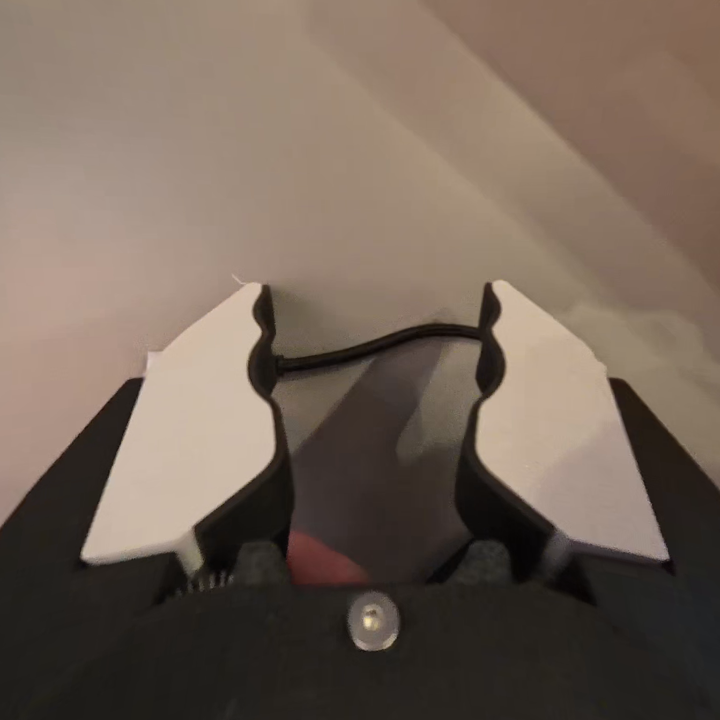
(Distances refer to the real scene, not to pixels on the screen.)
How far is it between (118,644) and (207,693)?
1.2cm

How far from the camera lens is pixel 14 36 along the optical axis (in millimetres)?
123

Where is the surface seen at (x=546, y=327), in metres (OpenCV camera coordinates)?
(0.045, -0.008, 0.101)

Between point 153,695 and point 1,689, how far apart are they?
19mm

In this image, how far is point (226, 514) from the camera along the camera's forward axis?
0.07 meters

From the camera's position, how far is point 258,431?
0.08 meters

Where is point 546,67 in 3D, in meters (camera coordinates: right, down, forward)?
(0.068, -0.107, 0.145)

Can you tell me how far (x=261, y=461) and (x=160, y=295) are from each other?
90 mm

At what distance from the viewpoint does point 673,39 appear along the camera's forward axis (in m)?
0.15

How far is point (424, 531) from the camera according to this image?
0.17 meters

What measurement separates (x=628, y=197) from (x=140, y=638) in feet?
0.62

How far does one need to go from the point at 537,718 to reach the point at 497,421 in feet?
0.14

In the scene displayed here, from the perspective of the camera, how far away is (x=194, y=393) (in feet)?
0.29

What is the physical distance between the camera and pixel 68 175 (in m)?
0.13

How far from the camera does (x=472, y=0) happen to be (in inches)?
5.43

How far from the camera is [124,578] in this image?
2.40 inches

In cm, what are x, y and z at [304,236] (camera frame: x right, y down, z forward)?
(-1.8, -4.2, 14.3)
